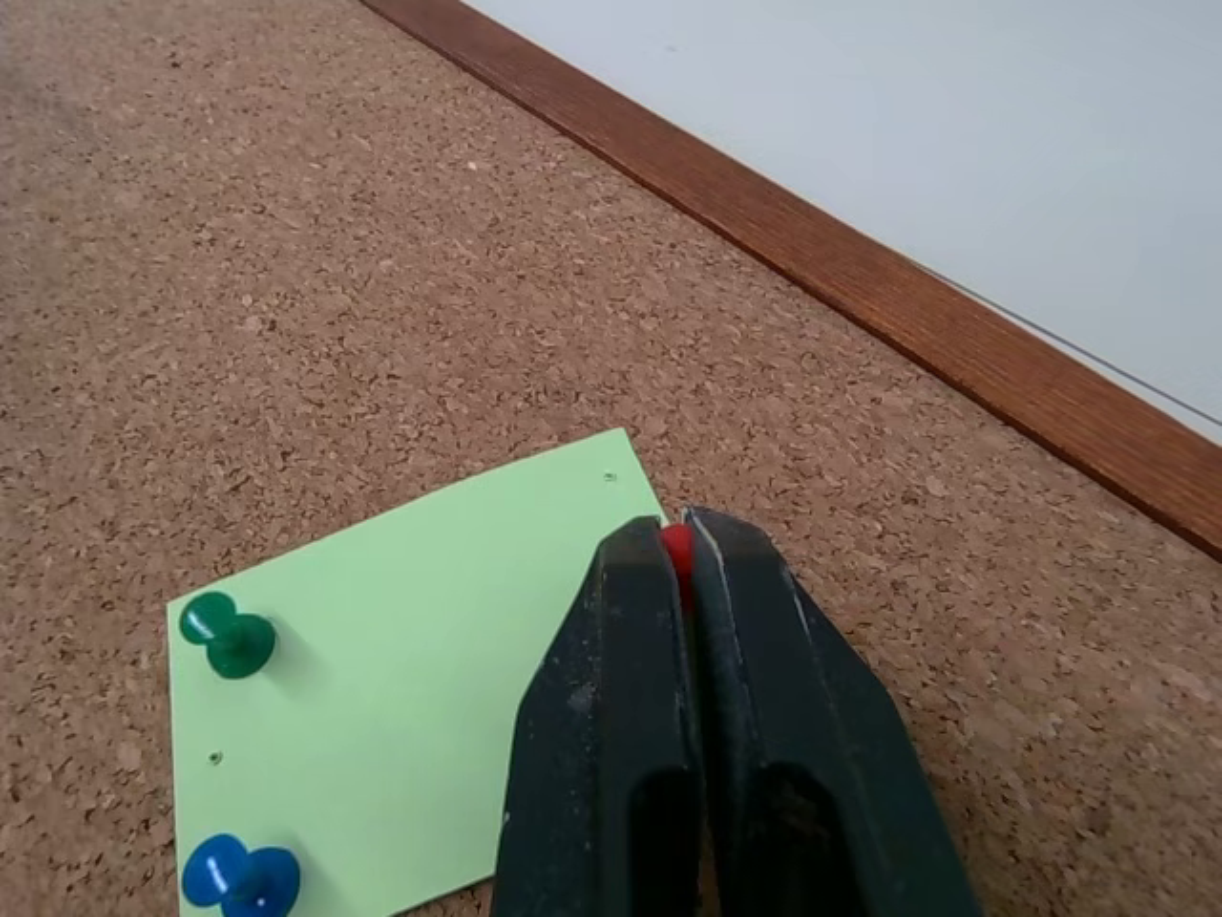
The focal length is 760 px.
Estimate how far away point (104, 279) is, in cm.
14.4
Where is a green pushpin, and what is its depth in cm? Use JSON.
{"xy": [231, 635], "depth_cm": 9.6}
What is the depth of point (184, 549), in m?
0.11
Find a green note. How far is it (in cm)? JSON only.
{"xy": [411, 669], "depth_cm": 9.9}
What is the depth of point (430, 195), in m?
0.15
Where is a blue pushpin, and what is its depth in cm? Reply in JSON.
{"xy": [239, 879], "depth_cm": 8.1}
